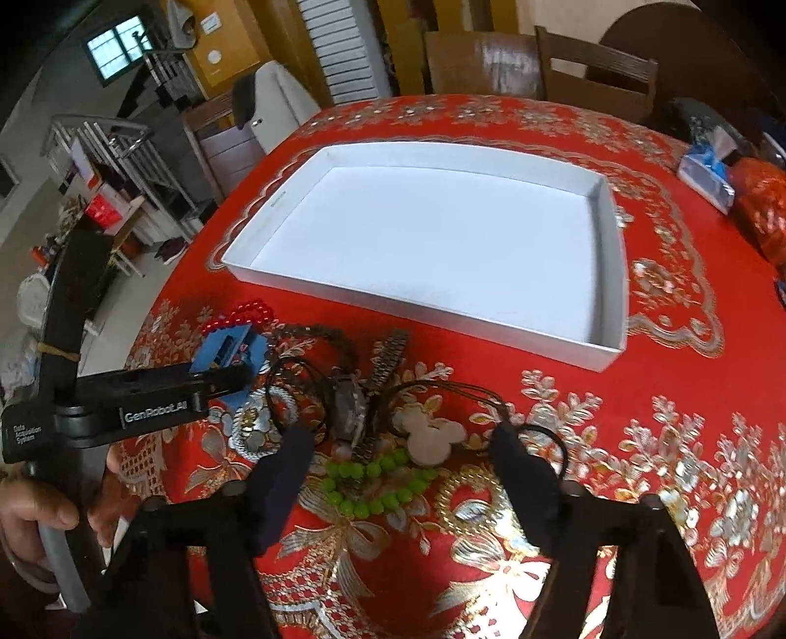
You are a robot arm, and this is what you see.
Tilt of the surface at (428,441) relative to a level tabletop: 18°
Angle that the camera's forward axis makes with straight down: 34°
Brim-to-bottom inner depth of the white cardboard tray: 0.03 m
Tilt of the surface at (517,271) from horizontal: 0°
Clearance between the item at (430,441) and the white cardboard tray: 0.05 m
